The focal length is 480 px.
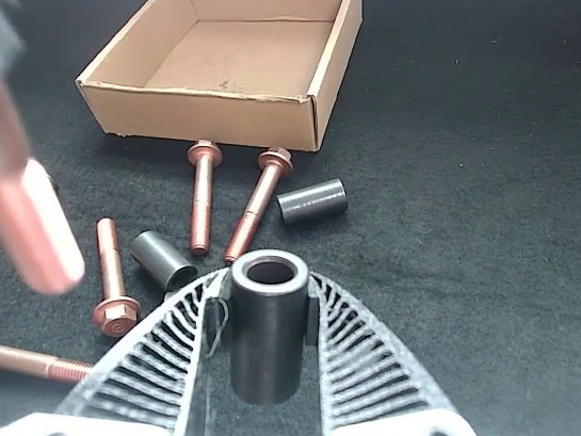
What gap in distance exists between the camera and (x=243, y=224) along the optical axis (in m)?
0.26

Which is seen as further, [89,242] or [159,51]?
[159,51]

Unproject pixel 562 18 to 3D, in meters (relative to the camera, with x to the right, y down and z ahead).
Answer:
(0.209, -0.153, 0.375)

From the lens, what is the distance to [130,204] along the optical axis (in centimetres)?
29.6

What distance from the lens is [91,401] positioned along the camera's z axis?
82mm

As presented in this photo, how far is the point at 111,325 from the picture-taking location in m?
0.23

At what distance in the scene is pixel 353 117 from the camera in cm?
32.7

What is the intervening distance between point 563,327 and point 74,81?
38.0 cm

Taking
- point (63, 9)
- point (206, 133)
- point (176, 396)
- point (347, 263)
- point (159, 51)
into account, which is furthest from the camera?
point (63, 9)

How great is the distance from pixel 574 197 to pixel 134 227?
24.2 cm

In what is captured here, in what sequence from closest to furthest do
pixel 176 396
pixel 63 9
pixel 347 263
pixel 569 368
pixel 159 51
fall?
pixel 176 396 → pixel 569 368 → pixel 347 263 → pixel 159 51 → pixel 63 9

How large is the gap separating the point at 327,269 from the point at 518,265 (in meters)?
0.09

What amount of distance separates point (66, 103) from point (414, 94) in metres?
0.26

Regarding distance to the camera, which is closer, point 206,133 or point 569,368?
point 569,368

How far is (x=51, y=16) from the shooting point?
0.48 m

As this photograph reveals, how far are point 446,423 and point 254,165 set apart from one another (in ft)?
0.78

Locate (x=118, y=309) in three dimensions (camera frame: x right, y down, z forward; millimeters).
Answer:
(-81, 43, 228)

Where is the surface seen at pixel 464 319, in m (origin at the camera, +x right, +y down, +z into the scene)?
(0.078, 0.045, 0.221)

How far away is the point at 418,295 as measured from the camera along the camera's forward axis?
0.761 feet

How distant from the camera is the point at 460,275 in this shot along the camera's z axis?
0.775 ft

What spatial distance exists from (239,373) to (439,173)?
0.20 metres

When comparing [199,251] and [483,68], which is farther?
[483,68]

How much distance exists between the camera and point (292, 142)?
298 mm
